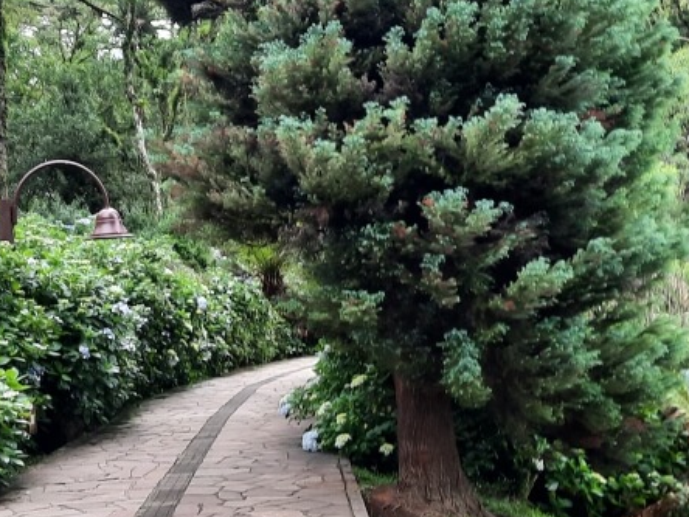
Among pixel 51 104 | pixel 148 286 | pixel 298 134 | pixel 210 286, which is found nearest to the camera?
pixel 298 134

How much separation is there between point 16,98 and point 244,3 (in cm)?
1753

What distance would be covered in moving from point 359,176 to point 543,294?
129cm

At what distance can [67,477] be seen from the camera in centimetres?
704

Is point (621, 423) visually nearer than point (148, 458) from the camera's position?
Yes

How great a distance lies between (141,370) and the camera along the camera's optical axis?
10.5m

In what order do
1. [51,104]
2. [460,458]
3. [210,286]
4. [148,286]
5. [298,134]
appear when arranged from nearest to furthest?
[298,134] < [460,458] < [148,286] < [210,286] < [51,104]

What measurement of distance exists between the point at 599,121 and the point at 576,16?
2.19 ft

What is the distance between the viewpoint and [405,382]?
6646 millimetres

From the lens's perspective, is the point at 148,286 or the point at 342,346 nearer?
the point at 342,346

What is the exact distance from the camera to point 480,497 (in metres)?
7.00

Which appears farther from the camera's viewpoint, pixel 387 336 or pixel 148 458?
pixel 148 458

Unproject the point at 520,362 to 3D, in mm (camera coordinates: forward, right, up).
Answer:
(5884, 1059, -640)

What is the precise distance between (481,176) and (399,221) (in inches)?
22.3

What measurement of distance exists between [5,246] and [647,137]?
5310mm

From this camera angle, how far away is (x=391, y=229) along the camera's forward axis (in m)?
5.85

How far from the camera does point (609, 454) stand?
689 centimetres

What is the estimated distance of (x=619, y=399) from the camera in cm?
642

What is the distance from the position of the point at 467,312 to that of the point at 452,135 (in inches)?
42.9

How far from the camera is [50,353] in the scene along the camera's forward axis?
7667 mm

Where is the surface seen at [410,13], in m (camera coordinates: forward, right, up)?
(6.28, 0.41, 1.58)

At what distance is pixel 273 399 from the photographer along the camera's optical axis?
11.2m

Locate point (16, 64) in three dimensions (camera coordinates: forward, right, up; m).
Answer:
(22.28, -7.95, 4.71)
